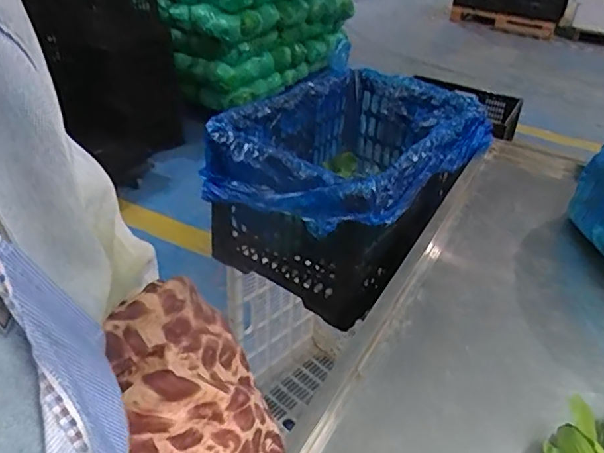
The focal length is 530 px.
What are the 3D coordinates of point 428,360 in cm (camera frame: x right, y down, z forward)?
(14.0, 14.8, 57.7)

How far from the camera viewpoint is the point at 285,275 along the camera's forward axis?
1.009 metres

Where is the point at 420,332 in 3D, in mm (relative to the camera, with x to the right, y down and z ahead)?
(137, 123, 608)

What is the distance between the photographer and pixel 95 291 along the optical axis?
0.832 ft

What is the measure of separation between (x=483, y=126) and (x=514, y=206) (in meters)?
0.188

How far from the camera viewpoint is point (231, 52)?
7.819ft

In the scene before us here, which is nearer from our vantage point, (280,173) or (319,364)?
(280,173)

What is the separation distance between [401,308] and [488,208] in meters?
0.284

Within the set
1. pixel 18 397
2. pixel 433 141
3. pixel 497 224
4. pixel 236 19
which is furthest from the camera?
pixel 236 19

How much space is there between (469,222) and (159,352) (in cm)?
58.9

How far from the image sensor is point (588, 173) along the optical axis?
29.85 inches

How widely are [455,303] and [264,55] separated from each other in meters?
2.182

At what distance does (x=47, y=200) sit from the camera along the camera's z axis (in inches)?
9.12

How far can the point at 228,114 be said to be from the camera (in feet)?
3.067

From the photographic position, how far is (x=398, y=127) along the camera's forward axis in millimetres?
1159

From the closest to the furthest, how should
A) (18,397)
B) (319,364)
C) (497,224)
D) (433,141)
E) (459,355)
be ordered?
(18,397)
(459,355)
(497,224)
(433,141)
(319,364)

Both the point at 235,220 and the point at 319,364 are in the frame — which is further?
the point at 319,364

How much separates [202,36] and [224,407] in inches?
90.19

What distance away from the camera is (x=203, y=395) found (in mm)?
318

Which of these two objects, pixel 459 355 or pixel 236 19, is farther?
pixel 236 19

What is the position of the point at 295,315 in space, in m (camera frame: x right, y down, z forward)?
(-0.018, 0.250, 1.497)

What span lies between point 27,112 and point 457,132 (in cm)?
84.2

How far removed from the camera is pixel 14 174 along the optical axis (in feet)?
0.742
